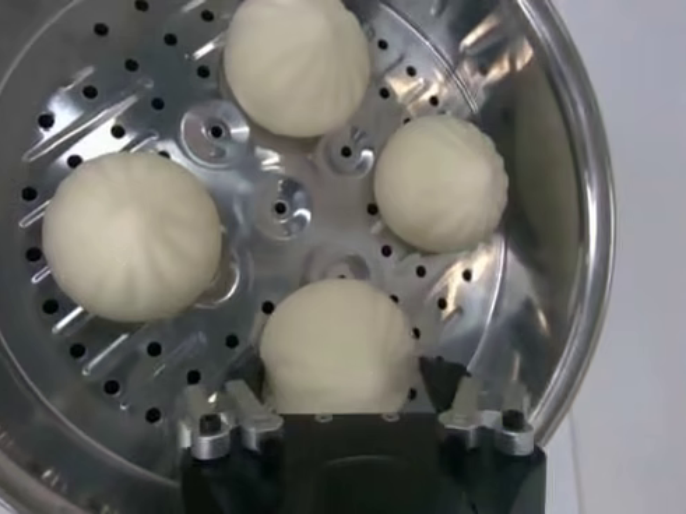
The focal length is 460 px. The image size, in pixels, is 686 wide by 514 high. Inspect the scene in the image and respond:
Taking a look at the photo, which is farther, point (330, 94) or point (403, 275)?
point (403, 275)

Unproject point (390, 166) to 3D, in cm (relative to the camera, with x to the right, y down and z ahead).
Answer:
(2.4, -4.7, 24.2)

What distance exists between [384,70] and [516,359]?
0.177 metres

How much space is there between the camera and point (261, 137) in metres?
0.244

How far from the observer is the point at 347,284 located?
0.792 ft

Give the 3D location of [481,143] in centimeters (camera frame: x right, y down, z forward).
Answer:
(7.0, -5.8, 23.7)

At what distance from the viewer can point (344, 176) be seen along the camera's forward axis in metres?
0.254

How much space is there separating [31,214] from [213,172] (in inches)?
3.38

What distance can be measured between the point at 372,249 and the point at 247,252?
6.8 centimetres

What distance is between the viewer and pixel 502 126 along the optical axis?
0.262 meters

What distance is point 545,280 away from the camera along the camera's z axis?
0.805ft

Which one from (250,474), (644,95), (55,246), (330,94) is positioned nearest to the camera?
(250,474)

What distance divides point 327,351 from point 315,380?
0.015 meters

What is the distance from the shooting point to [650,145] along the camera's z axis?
0.383m

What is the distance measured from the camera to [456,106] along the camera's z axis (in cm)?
27.2

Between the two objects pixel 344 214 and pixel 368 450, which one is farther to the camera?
pixel 344 214

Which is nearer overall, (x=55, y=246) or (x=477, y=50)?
(x=55, y=246)

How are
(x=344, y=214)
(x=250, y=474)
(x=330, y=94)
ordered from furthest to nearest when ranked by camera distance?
1. (x=344, y=214)
2. (x=330, y=94)
3. (x=250, y=474)

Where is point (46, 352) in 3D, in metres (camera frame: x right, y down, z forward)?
(-0.133, 0.043, 0.199)

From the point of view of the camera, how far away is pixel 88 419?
0.661ft

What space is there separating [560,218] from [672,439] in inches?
9.28

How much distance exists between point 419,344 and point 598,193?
4.65 inches

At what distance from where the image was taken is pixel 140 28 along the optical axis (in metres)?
0.236
